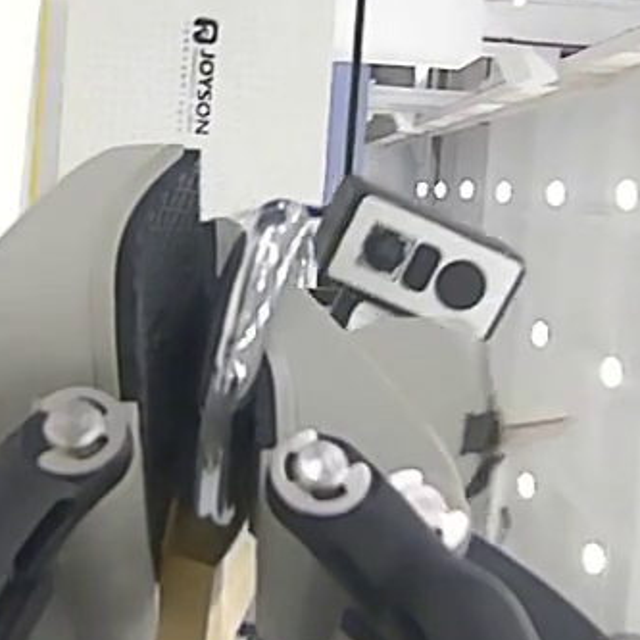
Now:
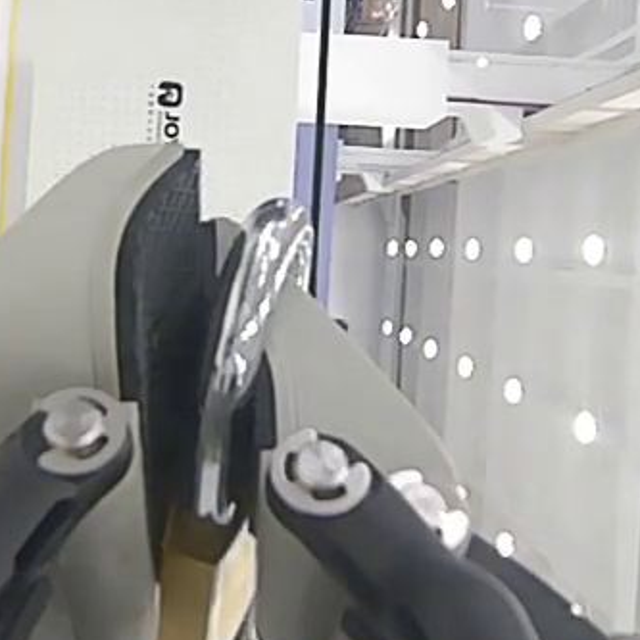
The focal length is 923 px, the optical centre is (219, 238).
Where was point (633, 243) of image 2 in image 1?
out of view
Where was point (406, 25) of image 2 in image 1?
out of view
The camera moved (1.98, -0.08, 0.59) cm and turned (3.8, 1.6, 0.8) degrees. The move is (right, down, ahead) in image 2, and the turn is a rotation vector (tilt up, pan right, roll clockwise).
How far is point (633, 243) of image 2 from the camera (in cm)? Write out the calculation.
Match in image 1: out of view, so can't triangulate
Depth by eye ≈ 570.3 cm
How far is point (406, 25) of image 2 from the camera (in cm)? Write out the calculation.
Match in image 1: out of view, so can't triangulate
Depth by eye ≈ 710.5 cm
